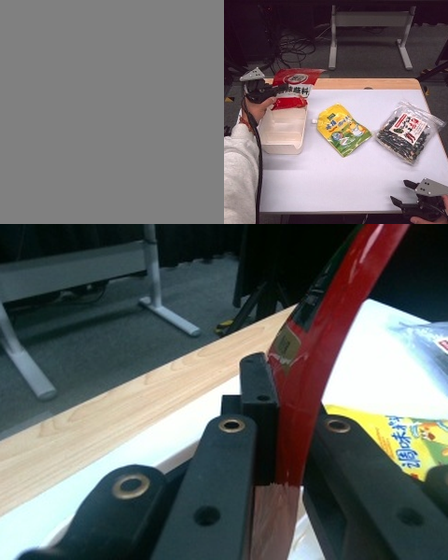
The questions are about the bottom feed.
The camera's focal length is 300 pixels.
Prompt: whats closer to the camera the spot at pixel (160, 311) or the yellow pouch @ (442, 440)
Response: yellow pouch @ (442, 440)

Prompt: How far back from the lens is the red packet @ (315, 350), in m? Leave out the unit.
Response: 0.07

Prompt: What distance separates the spot at pixel (423, 392) from the camera, in m? Leave out the unit.
Response: 0.37

